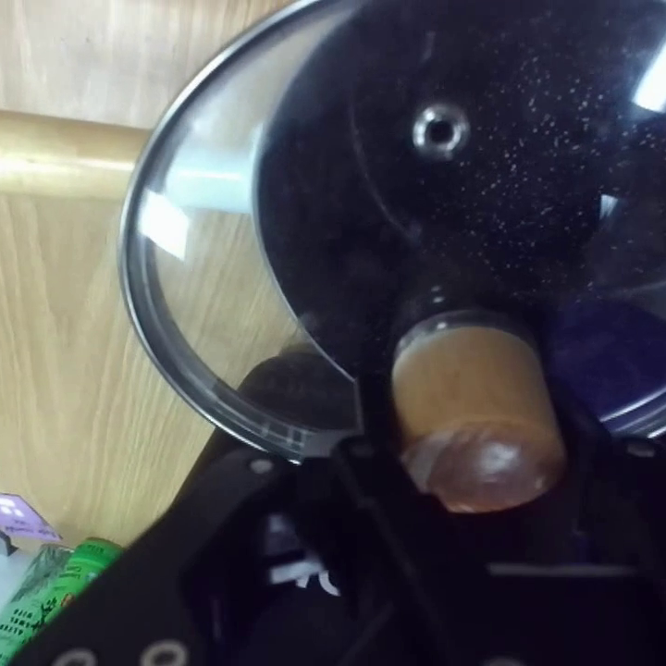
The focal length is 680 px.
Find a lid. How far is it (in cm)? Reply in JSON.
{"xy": [549, 163], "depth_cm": 15.4}
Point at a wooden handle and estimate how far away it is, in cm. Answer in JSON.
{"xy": [484, 445], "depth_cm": 14.4}
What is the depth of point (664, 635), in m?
0.08
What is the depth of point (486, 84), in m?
0.15
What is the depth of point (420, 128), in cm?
15.4
